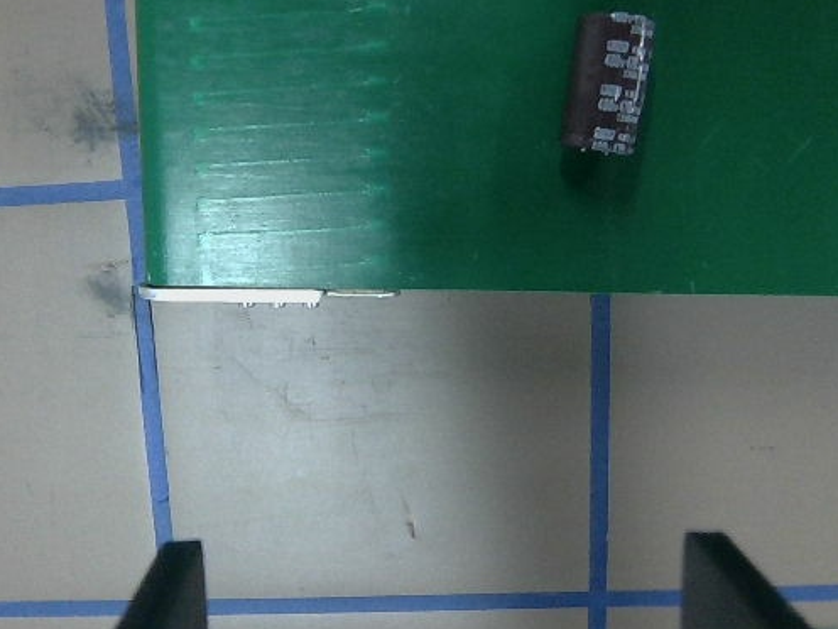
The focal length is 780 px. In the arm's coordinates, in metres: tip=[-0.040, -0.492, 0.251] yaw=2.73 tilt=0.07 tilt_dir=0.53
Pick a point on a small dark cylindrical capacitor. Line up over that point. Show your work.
Small dark cylindrical capacitor: at (614, 46)
Spot straight below the gripper: (419, 304)
Gap right in the picture ≈ 0.075 m
Gap up in the picture ≈ 0.120 m
Picture right, in the arm's axes = (cos(yaw), sin(yaw)) = (cos(2.73), sin(2.73)) = (-0.916, 0.400)
Picture up, in the arm's axes = (-sin(yaw), cos(yaw)) = (-0.400, -0.916)
Move = gap right × picture right + gap up × picture up = 0.075 × (-0.916, 0.400) + 0.120 × (-0.400, -0.916) = (-0.117, -0.080) m
Goal = tip + move = (-0.040, -0.492) + (-0.117, -0.080) = (-0.157, -0.572) m
Distance to move = √((-0.117)² + (-0.080)²) = 0.142 m
Lined up before the move (within 0.02 m)? 0.142 ≥ 0.02, so no
